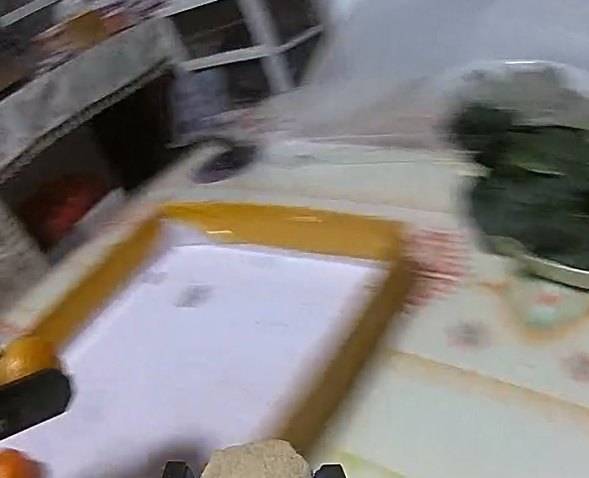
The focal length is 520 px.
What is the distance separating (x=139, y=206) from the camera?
1.858 ft

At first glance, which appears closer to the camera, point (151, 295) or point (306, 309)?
point (306, 309)

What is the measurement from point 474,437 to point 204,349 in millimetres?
181

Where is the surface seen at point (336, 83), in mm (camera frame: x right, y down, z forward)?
(44, -161, 518)

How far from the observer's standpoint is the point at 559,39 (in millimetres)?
455

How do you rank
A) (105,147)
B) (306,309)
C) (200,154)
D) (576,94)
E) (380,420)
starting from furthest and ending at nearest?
(105,147) > (200,154) > (576,94) > (306,309) > (380,420)

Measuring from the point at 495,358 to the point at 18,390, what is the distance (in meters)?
0.233

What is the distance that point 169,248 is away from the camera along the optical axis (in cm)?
44.4

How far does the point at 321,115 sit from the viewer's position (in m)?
0.529

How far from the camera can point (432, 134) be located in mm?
477

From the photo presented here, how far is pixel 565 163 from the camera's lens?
0.283m

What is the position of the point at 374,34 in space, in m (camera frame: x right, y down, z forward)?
(0.082, -0.210, 0.494)

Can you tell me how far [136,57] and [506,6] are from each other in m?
1.305

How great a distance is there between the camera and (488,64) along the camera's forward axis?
1.668 ft

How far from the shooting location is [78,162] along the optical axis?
172.6cm

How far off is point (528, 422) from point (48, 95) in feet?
4.644

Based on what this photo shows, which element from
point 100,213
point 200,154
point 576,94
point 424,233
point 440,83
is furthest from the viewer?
point 100,213

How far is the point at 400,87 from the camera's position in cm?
51.3

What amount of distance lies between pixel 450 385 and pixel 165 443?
162 mm

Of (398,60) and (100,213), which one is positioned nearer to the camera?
(398,60)

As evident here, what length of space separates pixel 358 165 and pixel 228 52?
1150 mm

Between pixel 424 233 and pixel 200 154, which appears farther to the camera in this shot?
pixel 200 154

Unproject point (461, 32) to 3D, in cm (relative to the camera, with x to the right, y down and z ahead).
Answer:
(17.1, -21.8, 48.6)
